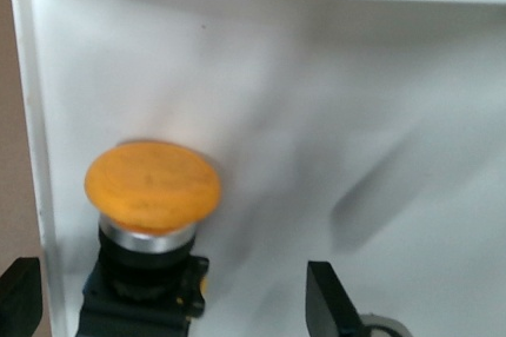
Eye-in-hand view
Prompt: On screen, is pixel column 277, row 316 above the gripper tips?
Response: No.

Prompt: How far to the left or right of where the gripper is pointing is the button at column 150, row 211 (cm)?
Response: Left: 0.6 cm.

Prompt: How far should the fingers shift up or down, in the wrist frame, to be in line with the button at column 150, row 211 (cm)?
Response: Up: 3.2 cm.

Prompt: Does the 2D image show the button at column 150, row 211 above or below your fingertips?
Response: Above.

